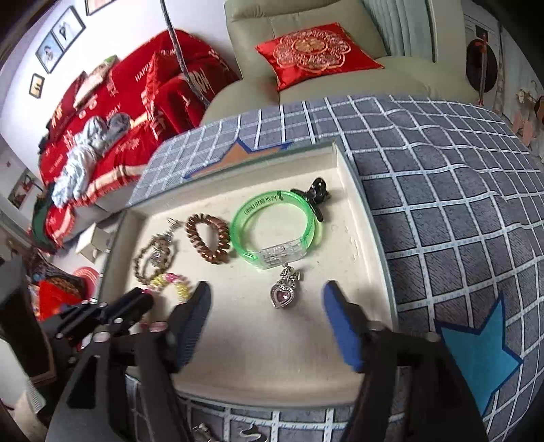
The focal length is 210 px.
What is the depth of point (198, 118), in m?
0.696
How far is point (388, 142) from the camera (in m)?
0.206
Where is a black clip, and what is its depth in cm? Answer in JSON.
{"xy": [316, 194], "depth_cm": 17.7}
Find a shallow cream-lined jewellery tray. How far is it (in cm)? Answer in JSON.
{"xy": [257, 353], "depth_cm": 14.0}
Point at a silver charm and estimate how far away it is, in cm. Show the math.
Pixel: (282, 292)
Opposite edges: (275, 307), (292, 272)
Span in pixels = √((292 - 275)² + (307 - 272)²) = 39 px
Real span ≈ 3.0 cm
Distance = focal length × real span / span in pixels = 210 × 3.0 / 39 = 16.2 cm
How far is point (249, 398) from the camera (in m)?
0.120
